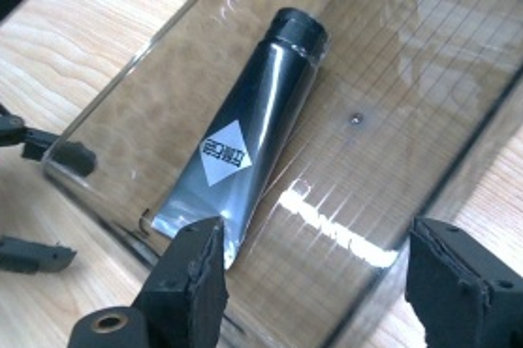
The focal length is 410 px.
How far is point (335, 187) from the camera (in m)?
0.23
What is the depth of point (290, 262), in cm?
21.7
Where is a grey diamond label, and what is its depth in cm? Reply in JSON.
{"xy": [222, 147], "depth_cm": 22.4}
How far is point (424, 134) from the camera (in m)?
0.22
